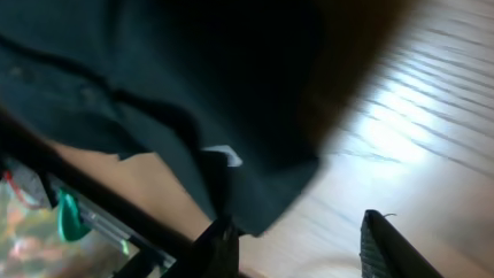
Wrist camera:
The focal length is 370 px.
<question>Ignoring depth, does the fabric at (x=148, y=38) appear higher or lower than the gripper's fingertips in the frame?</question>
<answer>higher</answer>
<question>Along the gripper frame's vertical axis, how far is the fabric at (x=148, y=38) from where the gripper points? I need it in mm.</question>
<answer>up by 36 millimetres</answer>
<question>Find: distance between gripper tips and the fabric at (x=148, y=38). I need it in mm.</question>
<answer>93 millimetres</answer>
